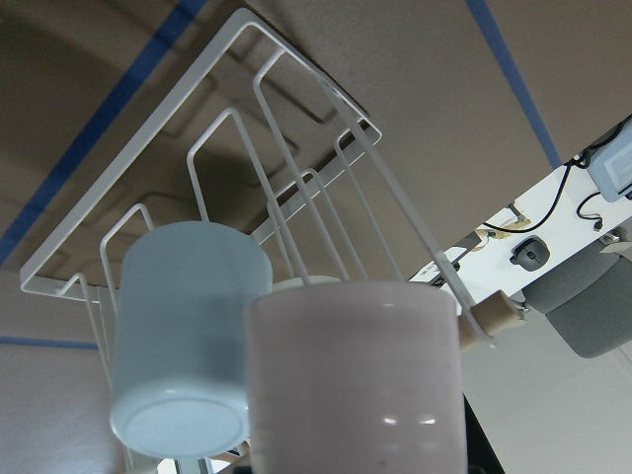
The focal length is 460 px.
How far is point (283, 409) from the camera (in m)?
0.11
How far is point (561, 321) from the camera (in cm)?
198.1
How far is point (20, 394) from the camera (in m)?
0.42
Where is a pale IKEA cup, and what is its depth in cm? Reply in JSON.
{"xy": [354, 362], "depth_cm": 10.9}
